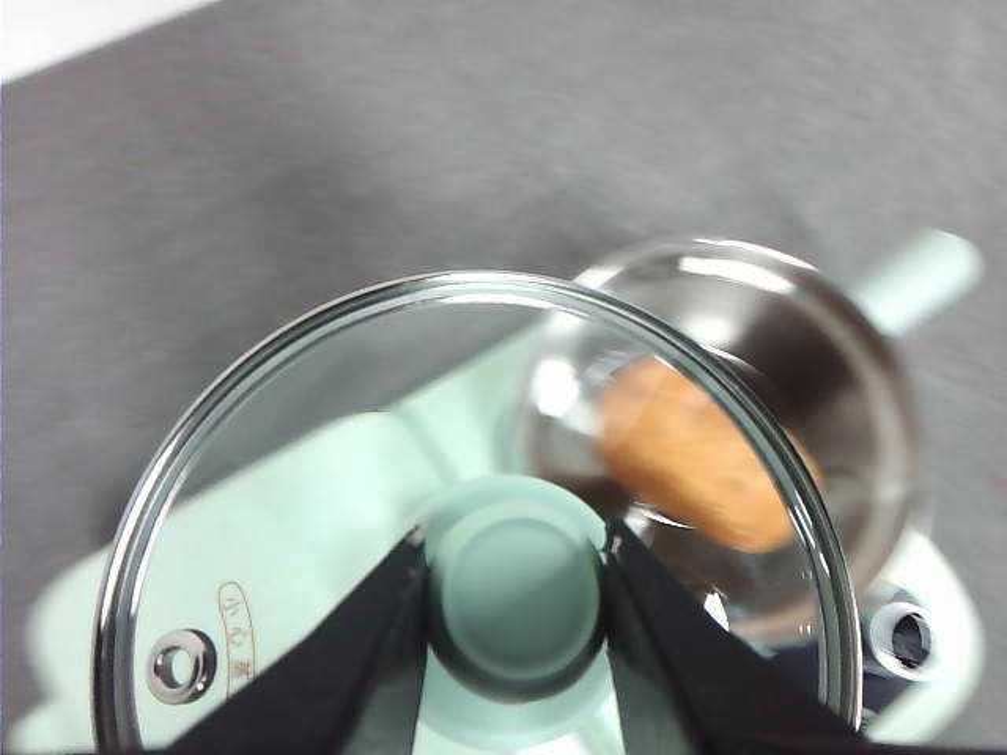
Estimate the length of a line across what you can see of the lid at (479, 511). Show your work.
Actual span ≈ 15.1 cm
Edge pixels: (126, 511), (823, 511)
Span in pixels = 823 - 126 = 697 px
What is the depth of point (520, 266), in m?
0.434
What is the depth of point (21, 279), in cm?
39.8
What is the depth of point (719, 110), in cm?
48.5
